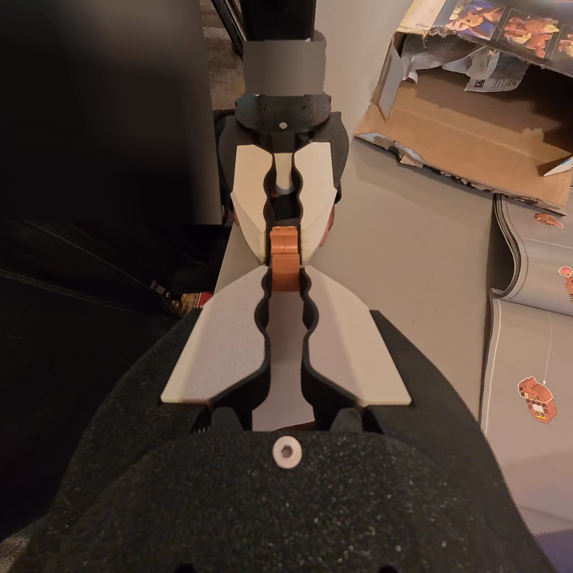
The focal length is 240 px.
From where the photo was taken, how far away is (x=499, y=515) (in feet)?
0.148

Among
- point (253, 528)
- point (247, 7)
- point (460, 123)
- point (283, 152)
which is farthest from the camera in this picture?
point (460, 123)

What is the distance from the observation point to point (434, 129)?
31.6cm

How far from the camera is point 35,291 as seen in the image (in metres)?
0.171

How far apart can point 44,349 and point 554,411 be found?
44.5 cm

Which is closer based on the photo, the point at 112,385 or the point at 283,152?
the point at 283,152

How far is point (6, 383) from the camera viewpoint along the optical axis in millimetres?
157

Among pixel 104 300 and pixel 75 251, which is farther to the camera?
pixel 104 300

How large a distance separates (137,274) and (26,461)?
16.2 cm

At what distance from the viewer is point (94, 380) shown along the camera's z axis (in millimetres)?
210

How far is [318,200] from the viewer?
0.157m

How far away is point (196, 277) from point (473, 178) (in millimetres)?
363

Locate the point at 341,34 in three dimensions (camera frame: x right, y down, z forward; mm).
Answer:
(84, -384, 367)

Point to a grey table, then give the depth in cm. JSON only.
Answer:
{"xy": [403, 248], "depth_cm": 28.1}

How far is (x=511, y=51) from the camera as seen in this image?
243 mm

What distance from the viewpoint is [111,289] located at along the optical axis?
0.738 ft

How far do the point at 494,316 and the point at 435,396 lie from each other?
253 mm

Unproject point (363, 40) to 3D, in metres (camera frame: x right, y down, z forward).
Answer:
(0.117, -0.370, 0.362)
